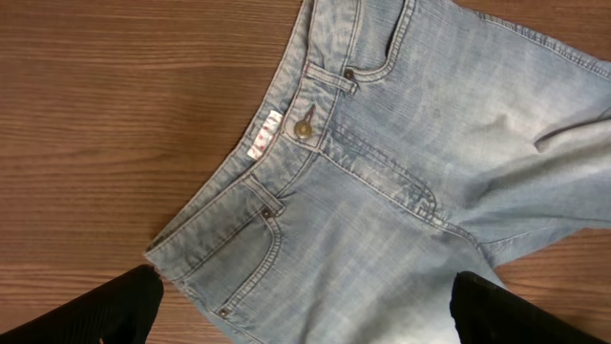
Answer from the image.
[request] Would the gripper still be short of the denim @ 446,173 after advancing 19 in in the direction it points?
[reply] nope
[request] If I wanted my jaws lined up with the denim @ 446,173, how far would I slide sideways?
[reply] right by 6 in
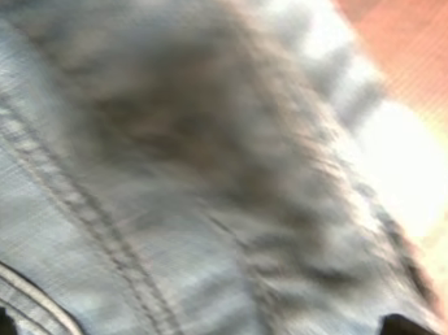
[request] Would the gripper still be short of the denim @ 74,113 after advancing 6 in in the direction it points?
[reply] nope
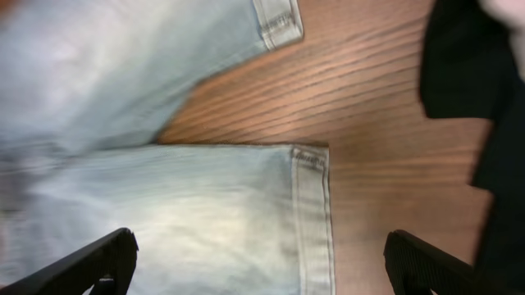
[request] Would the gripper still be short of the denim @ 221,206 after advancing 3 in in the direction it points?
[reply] yep
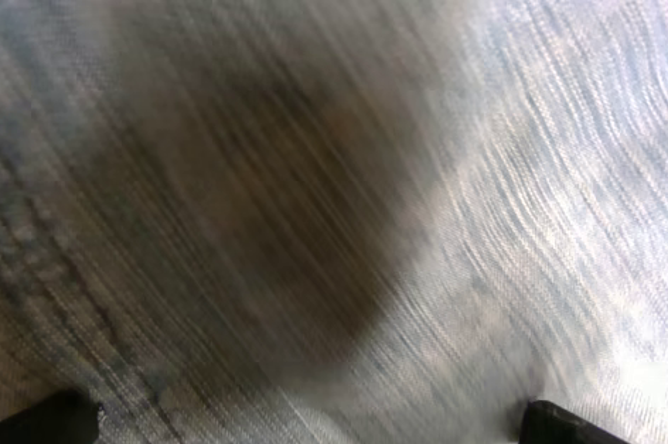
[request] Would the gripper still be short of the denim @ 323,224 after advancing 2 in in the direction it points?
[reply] nope
